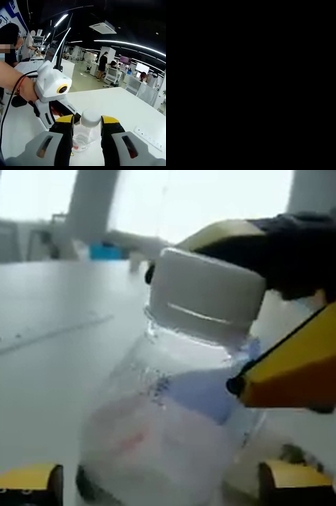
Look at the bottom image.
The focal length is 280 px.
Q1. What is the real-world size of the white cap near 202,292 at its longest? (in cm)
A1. Roughly 3.2 cm.

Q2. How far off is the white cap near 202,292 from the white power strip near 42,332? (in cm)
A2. 41.1 cm or so.

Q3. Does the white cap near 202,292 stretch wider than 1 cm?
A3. Yes.

